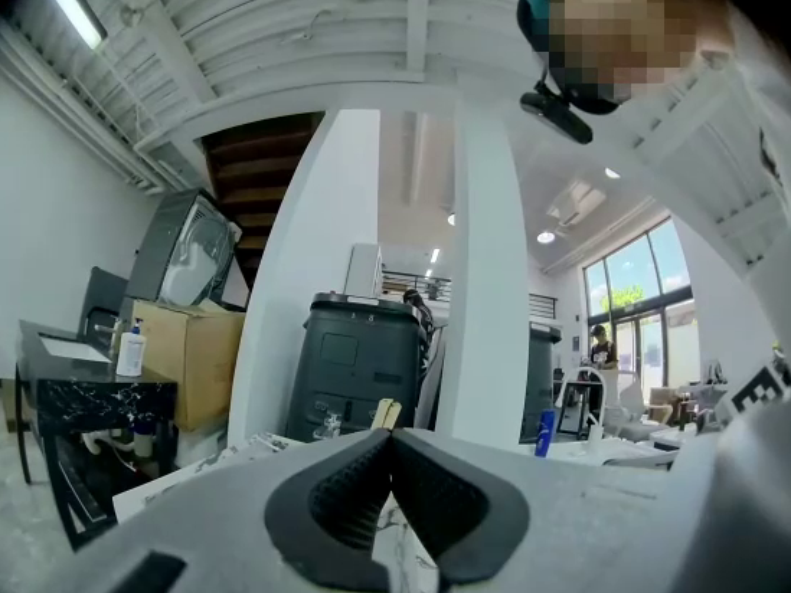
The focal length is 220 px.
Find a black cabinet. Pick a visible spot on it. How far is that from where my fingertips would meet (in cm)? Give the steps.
Where the fingertips would meet: at (403, 422), depth ~ 11.0 cm
Black cabinet: at (362, 364), depth ~ 89.7 cm
Ahead = object depth - fingertip depth = 89.7 - 11.0 = 78.7 cm
Right of the fingertips ~ -11.9 cm
Down from the fingertips ~ 12.3 cm
Distance = sqrt(ahead**2 + right**2 + down**2) = sqrt(78.7**2 + (-11.9)**2 + 12.3**2) = 80.5 cm
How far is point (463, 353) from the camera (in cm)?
58.7
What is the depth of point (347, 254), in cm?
202.5
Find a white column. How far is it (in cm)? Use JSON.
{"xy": [489, 292], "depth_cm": 61.5}
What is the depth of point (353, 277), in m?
2.086
